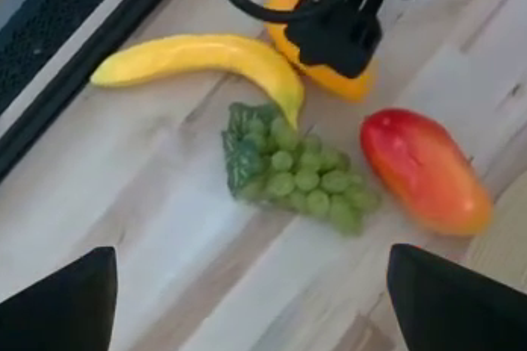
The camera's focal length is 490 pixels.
Q1. Is my end effector aligned on the yellow banana at [167, 56] inside 3 cm?
A1. No

